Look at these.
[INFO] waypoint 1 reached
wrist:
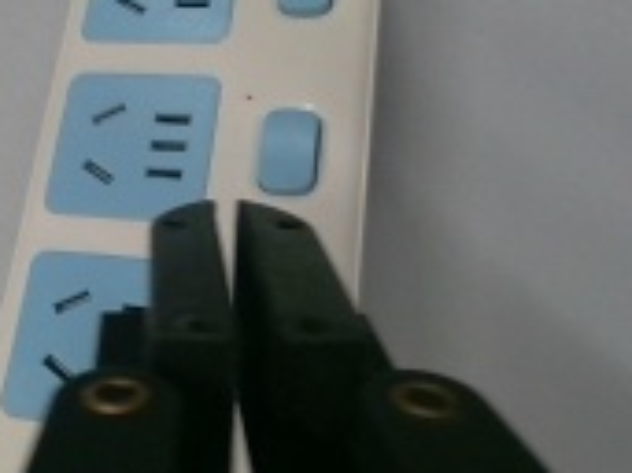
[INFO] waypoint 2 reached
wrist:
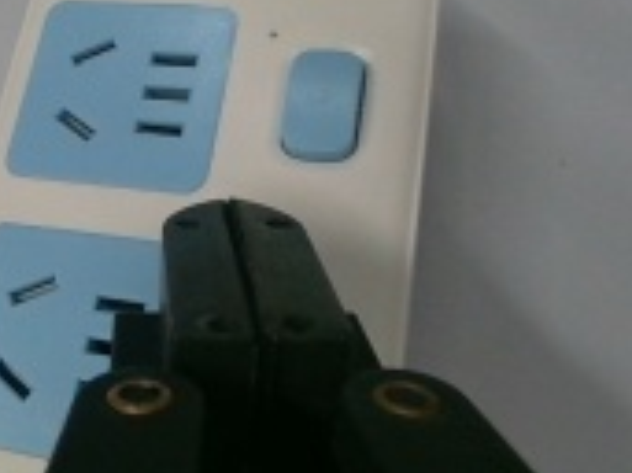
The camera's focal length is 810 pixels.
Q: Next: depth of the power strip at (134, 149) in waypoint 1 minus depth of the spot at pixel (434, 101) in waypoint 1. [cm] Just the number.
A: -3.5
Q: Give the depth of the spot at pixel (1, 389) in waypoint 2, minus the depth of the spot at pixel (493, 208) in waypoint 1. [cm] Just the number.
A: -7.7
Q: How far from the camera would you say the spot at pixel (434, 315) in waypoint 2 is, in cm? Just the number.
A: 14.5
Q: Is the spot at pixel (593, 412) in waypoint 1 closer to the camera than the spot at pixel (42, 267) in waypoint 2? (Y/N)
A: N
